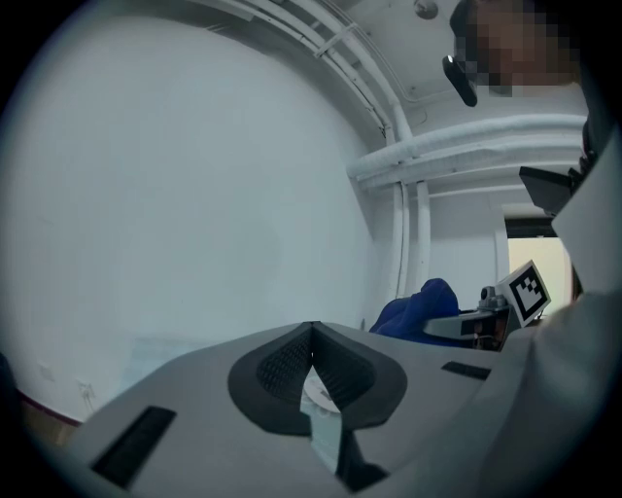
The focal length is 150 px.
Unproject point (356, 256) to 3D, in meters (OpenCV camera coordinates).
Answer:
(0.381, 0.052, 1.195)

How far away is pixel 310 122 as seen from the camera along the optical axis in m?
0.884

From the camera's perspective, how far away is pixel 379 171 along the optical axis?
108.7 centimetres

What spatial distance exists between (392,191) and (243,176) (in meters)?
1.330

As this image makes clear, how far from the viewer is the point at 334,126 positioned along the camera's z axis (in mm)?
1072

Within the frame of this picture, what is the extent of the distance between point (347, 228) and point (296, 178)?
54.3cm

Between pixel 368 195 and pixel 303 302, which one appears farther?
pixel 368 195

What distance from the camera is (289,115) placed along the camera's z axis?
30.06 inches

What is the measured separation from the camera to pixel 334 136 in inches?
41.75

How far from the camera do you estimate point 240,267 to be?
609 mm

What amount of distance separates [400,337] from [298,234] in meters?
0.708

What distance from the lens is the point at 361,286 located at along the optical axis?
1.252 m

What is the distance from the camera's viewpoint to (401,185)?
1068 millimetres

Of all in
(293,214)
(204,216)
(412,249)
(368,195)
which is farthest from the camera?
(368,195)

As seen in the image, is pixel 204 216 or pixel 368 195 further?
pixel 368 195

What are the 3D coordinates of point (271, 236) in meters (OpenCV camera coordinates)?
(-0.193, -0.066, 0.711)

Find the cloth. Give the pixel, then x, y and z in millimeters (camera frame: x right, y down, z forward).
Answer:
(417,307), at (143, 78, 164)

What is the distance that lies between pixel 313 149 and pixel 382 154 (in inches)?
19.72
